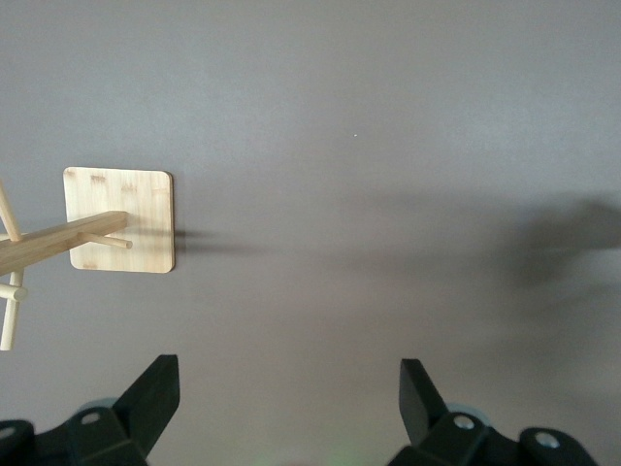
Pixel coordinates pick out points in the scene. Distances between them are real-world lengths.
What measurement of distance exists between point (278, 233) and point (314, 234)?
0.057 metres

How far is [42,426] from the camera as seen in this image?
2.170 ft

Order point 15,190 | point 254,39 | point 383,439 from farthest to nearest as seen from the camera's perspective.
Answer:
1. point 383,439
2. point 15,190
3. point 254,39

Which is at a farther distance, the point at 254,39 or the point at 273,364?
the point at 273,364

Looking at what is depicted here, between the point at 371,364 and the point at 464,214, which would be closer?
the point at 464,214

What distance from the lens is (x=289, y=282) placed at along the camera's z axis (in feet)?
2.014

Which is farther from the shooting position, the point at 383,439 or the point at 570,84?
the point at 383,439

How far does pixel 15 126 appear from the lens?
1.823 feet

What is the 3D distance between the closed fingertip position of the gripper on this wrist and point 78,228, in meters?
0.404

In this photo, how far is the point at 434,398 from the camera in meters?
0.119

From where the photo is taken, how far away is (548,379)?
66.0 cm

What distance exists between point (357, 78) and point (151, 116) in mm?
310

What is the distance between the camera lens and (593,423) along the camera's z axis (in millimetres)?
681

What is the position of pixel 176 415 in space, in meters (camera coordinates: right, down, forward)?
(-0.244, 0.315, 0.662)

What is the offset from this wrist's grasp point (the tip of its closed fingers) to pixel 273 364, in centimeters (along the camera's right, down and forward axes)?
(-5.9, 15.6, 48.0)

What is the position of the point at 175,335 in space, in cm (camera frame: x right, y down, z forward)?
(-23.3, 16.5, 63.0)

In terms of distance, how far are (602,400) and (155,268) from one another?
2.660ft

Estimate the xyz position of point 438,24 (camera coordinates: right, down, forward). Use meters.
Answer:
(0.180, -0.306, 0.538)

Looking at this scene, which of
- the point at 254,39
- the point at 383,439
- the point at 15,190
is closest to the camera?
the point at 254,39

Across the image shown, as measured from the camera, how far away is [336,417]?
668mm

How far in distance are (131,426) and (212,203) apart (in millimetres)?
494

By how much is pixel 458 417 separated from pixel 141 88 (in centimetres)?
59.6

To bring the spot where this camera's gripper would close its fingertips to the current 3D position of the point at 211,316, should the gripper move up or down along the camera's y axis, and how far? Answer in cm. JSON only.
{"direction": "down", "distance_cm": 7.0}

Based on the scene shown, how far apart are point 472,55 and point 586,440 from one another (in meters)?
0.709

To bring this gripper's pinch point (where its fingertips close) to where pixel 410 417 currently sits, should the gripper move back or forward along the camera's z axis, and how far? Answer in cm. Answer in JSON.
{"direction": "back", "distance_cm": 3.3}

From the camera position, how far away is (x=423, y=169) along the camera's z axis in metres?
0.580

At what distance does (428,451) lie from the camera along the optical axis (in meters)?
0.088
